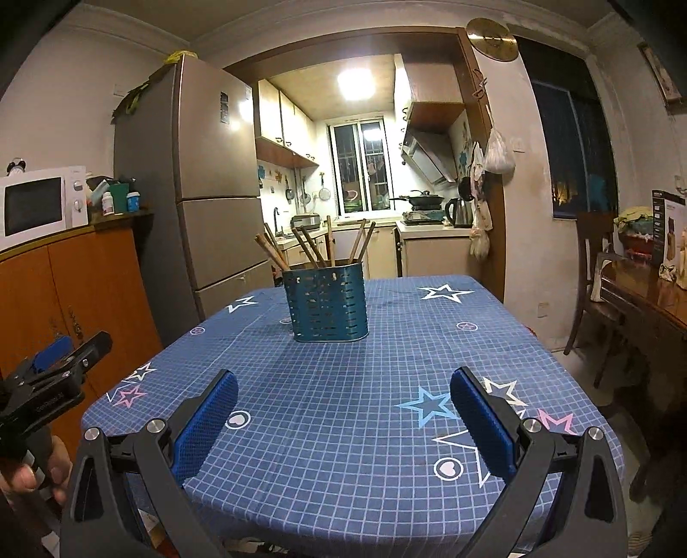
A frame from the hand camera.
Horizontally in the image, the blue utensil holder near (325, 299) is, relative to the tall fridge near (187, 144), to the right.
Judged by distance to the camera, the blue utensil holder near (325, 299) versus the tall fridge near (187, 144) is closer.
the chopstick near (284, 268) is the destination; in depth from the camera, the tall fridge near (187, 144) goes closer
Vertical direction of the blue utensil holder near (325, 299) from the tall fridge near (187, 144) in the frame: down
